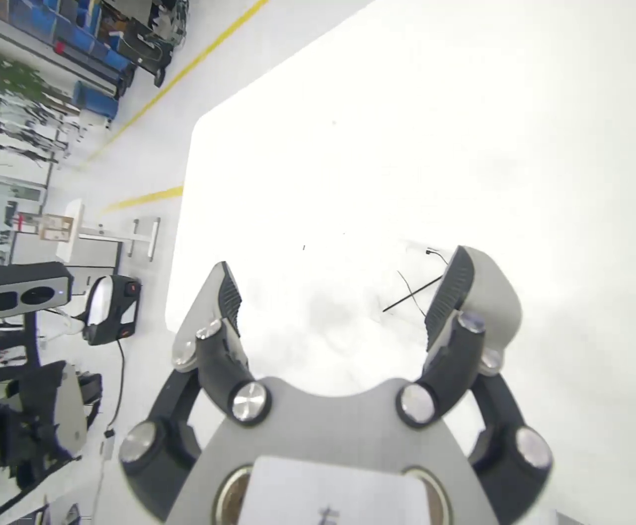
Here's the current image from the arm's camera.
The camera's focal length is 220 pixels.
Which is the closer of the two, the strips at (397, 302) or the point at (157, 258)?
The strips at (397, 302) is closest.
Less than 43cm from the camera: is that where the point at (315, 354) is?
yes
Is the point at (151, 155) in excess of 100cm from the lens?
yes
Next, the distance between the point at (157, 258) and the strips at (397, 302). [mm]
The distance is about 2828mm.
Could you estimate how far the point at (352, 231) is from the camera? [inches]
The point at (352, 231) sits about 12.3in away.
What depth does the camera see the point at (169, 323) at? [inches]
The depth is 22.2in.
